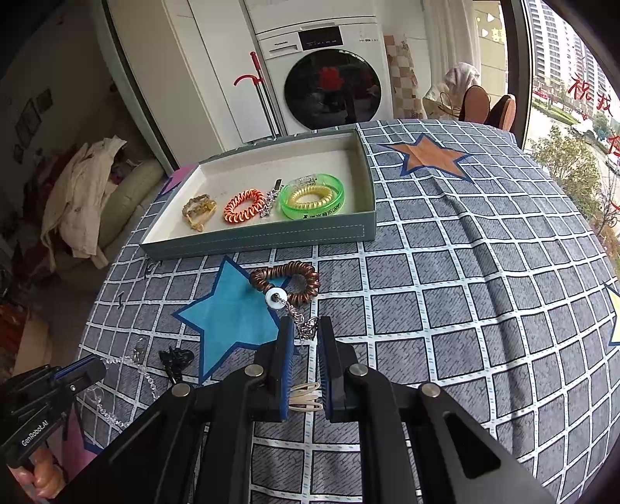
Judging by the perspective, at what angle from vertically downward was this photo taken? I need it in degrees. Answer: 43°
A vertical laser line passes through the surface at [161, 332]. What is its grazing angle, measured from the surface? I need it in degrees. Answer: 90°
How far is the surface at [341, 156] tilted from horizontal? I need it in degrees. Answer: 3°
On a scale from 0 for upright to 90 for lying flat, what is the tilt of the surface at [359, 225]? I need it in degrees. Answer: 1°
